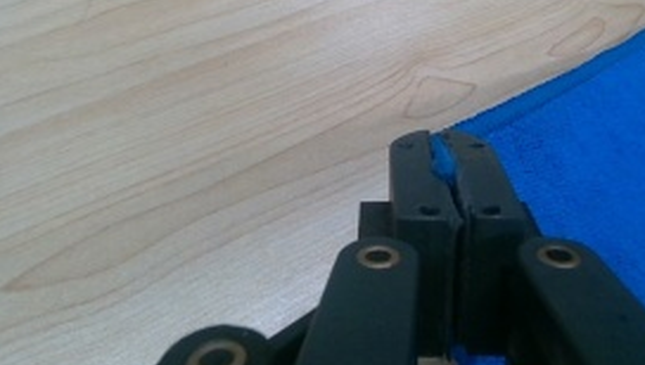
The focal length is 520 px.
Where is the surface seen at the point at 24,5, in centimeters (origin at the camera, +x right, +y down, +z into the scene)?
(-10.4, -6.3, 18.8)

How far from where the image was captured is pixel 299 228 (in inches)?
6.20

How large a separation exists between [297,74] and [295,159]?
34 mm

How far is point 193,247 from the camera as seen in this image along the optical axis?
15.4 centimetres

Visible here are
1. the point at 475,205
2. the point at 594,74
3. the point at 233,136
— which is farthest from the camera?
the point at 594,74

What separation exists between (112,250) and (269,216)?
0.144 feet

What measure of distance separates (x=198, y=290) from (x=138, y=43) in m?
0.091

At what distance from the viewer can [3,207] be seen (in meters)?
0.156

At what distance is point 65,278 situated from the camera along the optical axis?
0.148 meters

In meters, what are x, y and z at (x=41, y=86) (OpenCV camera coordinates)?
(-0.090, -0.031, 0.174)

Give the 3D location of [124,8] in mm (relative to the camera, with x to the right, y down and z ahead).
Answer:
(-71, -64, 191)

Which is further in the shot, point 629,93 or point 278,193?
point 629,93

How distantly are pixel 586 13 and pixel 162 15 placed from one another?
0.568 ft

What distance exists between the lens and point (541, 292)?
6.4cm

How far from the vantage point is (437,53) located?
190 mm

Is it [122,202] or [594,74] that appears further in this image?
[594,74]

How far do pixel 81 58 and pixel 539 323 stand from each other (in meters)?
0.170

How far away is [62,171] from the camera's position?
0.531 feet

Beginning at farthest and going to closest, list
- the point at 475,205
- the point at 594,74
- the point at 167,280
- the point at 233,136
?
the point at 594,74
the point at 233,136
the point at 167,280
the point at 475,205

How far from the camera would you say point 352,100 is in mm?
179

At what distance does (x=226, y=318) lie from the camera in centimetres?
14.6

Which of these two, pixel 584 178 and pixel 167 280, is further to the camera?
pixel 584 178
